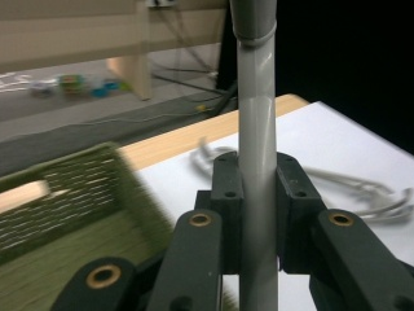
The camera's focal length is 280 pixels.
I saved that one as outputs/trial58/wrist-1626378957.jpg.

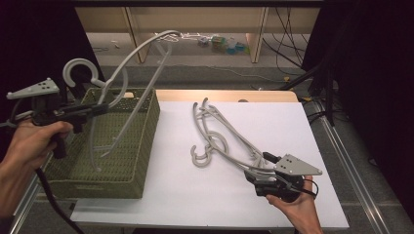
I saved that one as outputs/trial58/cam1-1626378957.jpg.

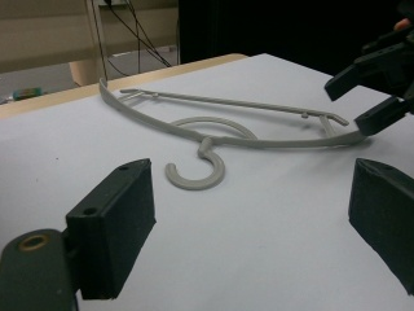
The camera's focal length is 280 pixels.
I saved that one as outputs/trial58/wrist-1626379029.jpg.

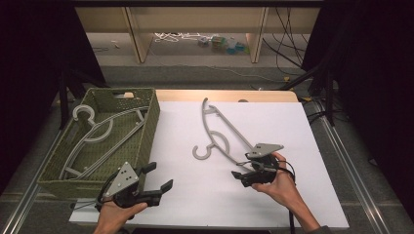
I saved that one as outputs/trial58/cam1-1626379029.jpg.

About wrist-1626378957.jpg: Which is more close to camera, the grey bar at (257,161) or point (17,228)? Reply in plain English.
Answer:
Going with the grey bar at (257,161).
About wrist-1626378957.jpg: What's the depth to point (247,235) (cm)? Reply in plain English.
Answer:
Looks like 8.9 cm.
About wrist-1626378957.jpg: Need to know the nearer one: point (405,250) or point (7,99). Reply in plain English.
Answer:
Going with point (405,250).
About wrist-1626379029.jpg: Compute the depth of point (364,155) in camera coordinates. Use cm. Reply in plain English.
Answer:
Roughly 34.4 cm.
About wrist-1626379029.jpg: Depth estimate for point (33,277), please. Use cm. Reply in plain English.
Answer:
Approximately 5.4 cm.
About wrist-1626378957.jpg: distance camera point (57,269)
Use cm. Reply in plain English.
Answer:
The camera is 36.7 cm from point (57,269).
